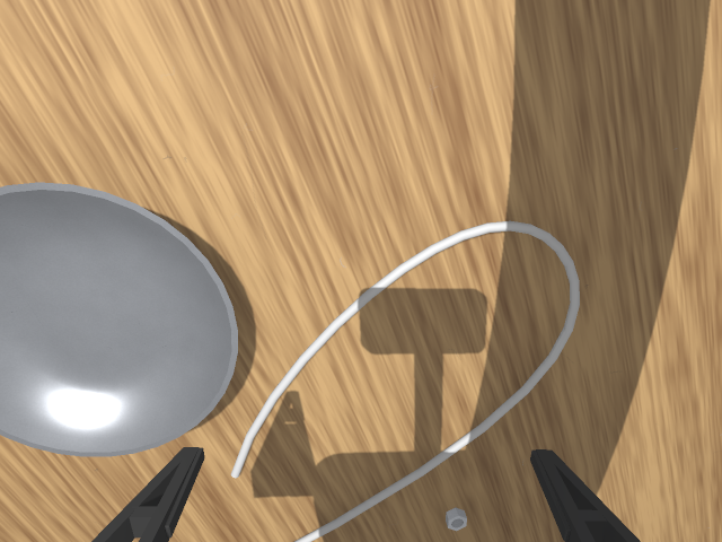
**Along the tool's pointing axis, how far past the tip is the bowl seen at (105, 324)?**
0.102 m from the fingertips.

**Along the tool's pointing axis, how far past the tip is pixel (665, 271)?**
0.142 m from the fingertips.

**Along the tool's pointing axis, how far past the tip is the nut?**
0.124 m from the fingertips.

